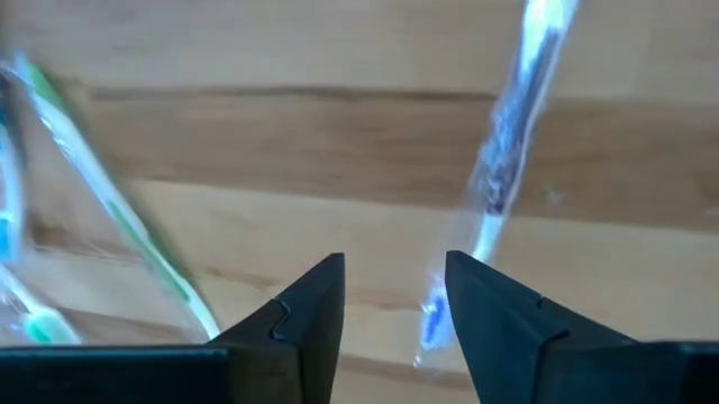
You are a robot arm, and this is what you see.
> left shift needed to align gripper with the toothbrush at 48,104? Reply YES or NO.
YES.
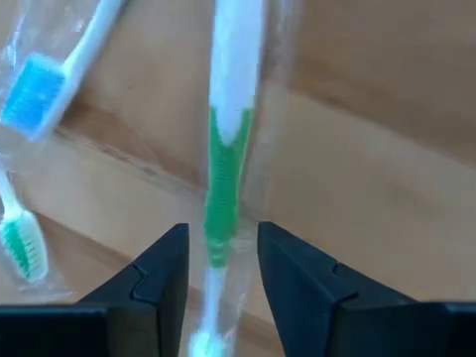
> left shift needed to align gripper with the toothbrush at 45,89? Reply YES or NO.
YES.
